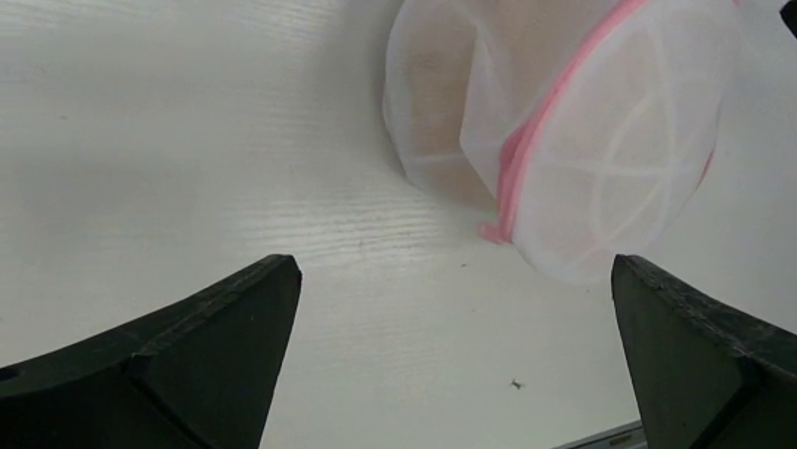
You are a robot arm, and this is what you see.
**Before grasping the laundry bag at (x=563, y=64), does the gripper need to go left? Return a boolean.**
false

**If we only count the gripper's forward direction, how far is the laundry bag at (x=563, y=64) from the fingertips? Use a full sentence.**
Projected onto the approach axis, the distance from the fingertips to the laundry bag at (x=563, y=64) comes to 9.7 cm.

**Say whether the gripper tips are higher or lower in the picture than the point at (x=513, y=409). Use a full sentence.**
The gripper tips are higher in the picture.

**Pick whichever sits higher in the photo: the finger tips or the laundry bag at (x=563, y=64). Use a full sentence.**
In the photo, the laundry bag at (x=563, y=64) appears higher than the finger tips.

